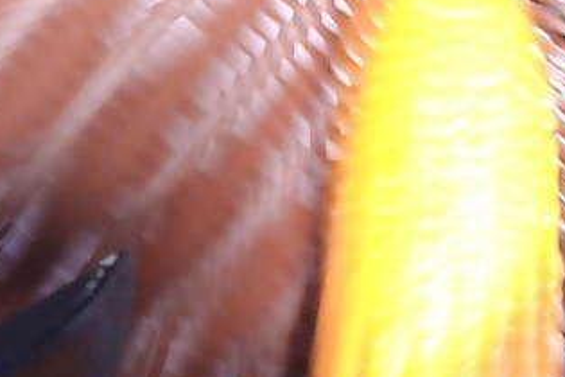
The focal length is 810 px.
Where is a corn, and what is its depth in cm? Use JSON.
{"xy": [442, 279], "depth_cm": 12.6}
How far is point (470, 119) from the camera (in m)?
0.143
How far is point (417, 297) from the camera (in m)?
0.125
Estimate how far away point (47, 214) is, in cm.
14.8
